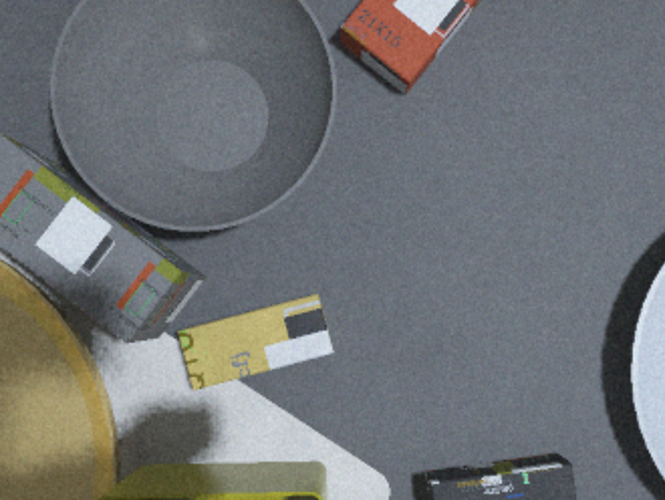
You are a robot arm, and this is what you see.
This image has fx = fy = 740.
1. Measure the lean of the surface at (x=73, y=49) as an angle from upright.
22°
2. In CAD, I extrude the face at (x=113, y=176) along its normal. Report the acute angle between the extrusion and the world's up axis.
58°
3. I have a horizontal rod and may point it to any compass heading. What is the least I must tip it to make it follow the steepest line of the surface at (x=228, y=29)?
48°
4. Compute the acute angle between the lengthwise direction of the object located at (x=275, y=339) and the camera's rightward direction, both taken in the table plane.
15°
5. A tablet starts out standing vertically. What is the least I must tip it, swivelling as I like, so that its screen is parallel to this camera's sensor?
86°
